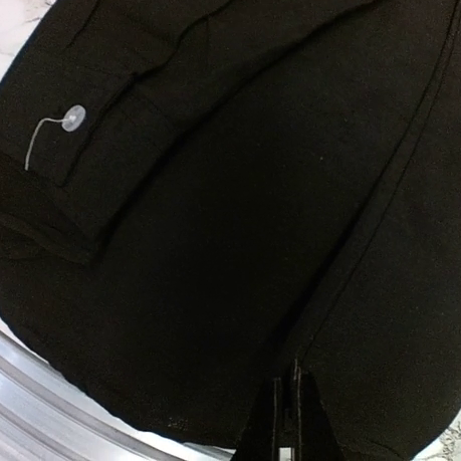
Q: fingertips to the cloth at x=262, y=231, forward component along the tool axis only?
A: 5.5 cm
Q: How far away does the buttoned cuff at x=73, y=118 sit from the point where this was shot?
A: 12.0 cm
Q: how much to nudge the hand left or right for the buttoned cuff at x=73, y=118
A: 8.1 cm to the left
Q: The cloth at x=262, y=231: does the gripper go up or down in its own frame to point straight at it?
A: up
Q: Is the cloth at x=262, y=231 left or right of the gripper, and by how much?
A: 0.5 cm to the left
